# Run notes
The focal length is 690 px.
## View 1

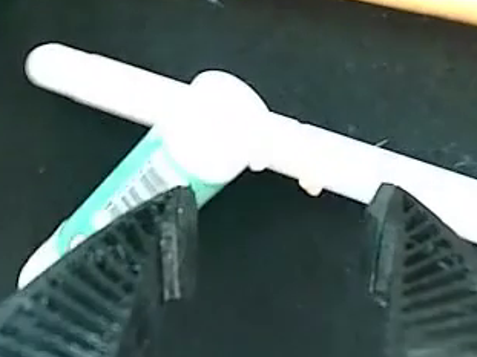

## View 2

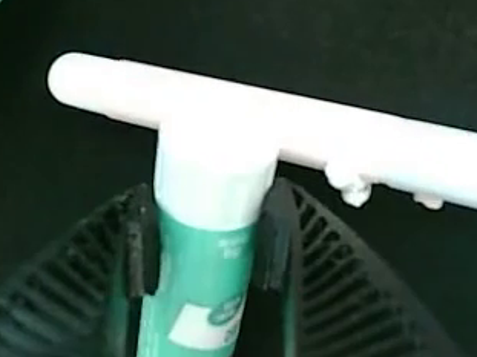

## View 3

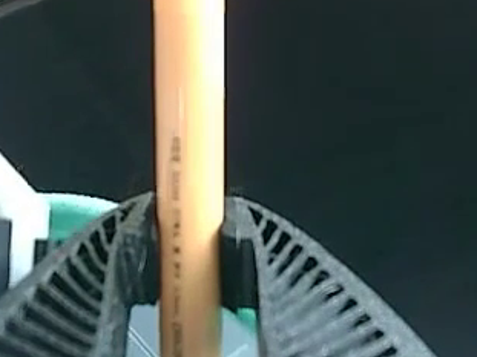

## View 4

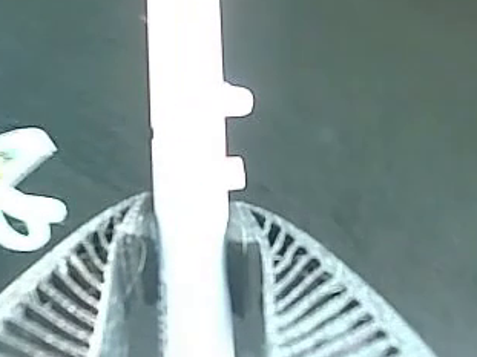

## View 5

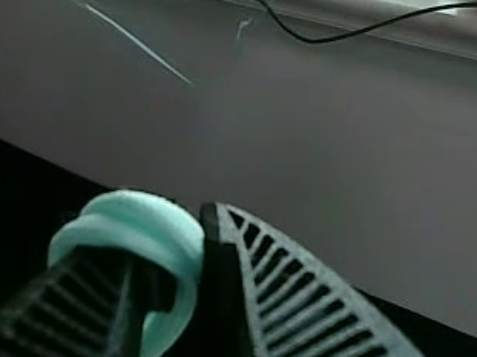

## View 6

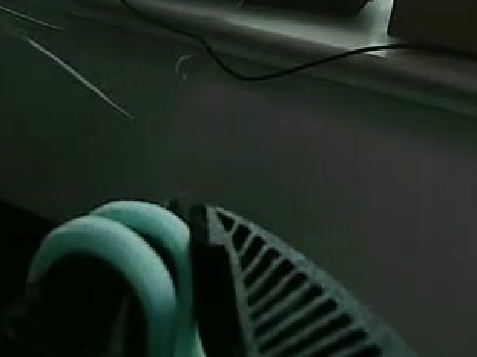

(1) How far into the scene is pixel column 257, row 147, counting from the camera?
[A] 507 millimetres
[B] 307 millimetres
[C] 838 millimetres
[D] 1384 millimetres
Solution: A
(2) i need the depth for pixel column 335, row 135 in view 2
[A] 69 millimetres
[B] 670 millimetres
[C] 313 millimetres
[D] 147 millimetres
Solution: D
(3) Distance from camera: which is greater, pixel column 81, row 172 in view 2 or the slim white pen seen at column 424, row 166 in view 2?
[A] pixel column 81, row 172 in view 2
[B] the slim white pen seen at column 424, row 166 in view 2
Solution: A
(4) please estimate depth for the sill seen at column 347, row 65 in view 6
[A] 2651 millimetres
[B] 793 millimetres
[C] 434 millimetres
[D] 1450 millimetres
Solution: C
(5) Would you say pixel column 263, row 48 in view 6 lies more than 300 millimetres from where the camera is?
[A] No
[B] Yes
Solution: B
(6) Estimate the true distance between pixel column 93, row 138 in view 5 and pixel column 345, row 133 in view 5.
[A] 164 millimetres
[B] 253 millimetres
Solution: B
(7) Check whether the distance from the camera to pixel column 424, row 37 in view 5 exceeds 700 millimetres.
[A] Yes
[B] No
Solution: B
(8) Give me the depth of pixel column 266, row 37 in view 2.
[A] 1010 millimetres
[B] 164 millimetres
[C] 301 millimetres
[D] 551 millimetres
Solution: B
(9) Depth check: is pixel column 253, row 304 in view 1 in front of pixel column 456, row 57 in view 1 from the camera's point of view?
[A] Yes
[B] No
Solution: B
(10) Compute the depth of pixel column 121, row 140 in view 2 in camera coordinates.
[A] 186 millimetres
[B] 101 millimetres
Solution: A
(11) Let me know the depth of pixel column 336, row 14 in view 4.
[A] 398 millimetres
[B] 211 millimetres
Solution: A
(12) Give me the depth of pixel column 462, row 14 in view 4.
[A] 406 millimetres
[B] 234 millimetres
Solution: A
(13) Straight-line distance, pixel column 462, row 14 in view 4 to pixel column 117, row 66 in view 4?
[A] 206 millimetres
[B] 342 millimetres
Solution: A
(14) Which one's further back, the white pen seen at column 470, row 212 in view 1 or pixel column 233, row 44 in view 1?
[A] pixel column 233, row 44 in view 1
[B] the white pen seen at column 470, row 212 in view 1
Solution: A
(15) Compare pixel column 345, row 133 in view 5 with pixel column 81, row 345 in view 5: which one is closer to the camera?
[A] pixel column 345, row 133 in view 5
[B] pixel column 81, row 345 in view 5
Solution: B
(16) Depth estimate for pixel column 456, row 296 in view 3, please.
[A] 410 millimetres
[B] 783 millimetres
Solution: A
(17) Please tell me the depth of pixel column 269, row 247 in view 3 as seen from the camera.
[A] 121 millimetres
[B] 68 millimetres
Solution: A
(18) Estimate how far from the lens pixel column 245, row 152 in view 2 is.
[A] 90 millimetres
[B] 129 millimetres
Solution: B
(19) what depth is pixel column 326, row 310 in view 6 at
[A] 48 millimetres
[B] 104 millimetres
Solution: B
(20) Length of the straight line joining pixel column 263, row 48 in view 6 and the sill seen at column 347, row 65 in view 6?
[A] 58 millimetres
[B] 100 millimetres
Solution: A
